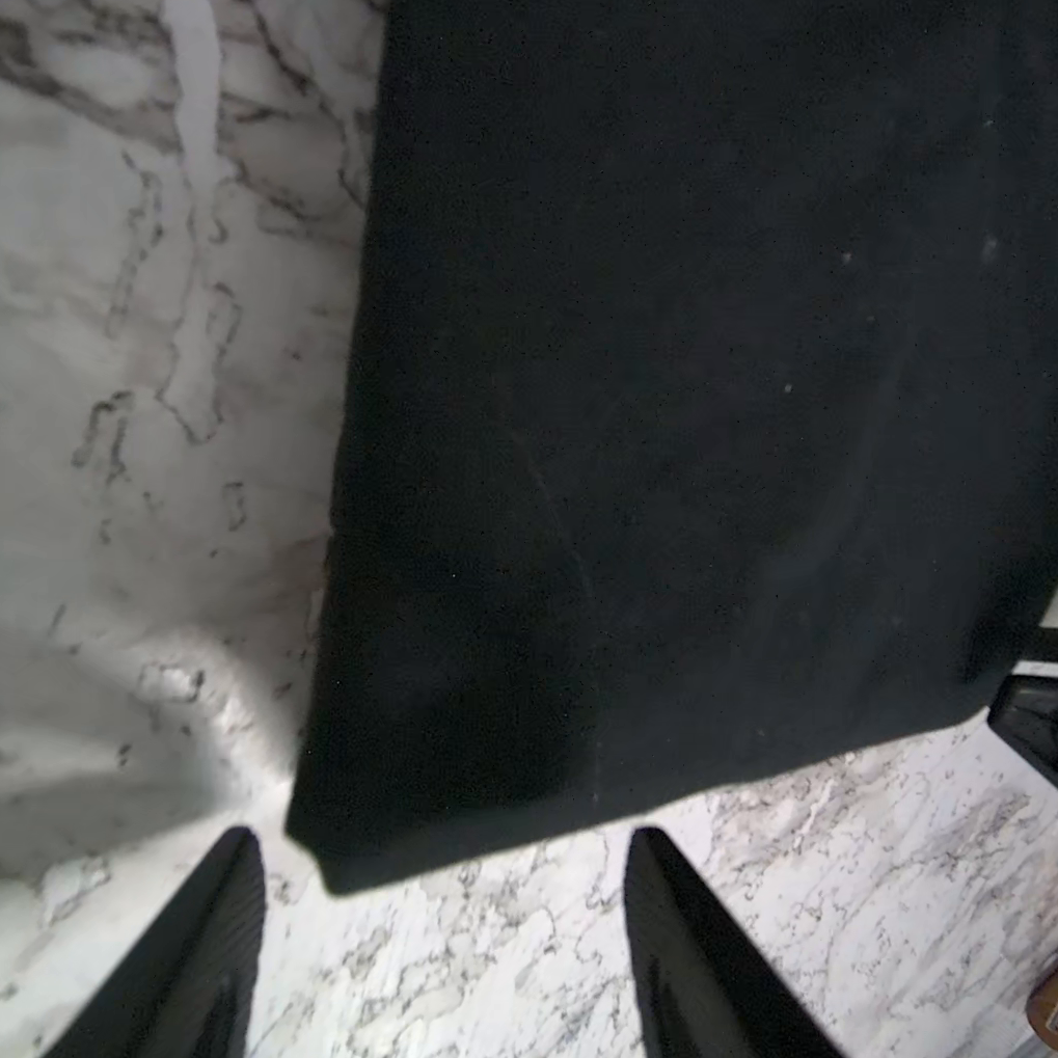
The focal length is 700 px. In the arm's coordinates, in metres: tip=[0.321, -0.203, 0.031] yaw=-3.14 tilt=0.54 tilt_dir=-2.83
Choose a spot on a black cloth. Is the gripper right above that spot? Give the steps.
Black cloth: pixel (811, 99)
Spot straight below the gripper: (360, 744)
Error right in the picture: about 0.063 m
Error up in the picture: about 0.093 m
Picture right, in the arm's axes = (cos(yaw), sin(yaw)) = (cos(-3.14), sin(-3.14)) = (-1.000, -0.002)
Picture up, in the arm's axes = (-sin(yaw), cos(yaw)) = (0.002, -1.000)
Move = error right * picture right + error up * picture up = 0.063 * (-1.000, -0.002) + 0.093 * (0.002, -1.000) = (-0.063, -0.093) m
New position = tip + move = (0.321, -0.203) + (-0.063, -0.093) = (0.258, -0.296) m
Distance to move = sqrt((-0.063)^2 + (-0.093)^2) = 0.112 m
Lined up (within 0.02 m)? 0.112 >= 0.02, so no
